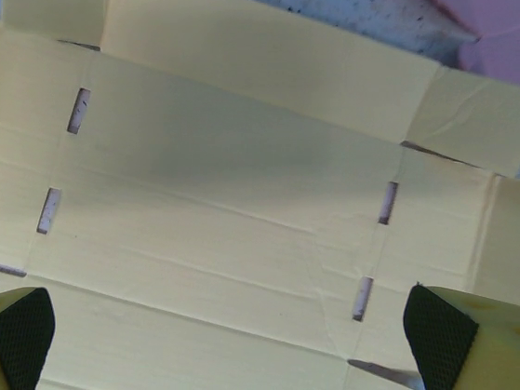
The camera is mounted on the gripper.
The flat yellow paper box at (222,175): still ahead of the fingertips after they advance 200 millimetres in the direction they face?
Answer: No.
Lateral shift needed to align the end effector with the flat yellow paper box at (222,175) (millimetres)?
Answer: Laterally, the flat yellow paper box at (222,175) lies away from the gripper tips by 2 millimetres left.
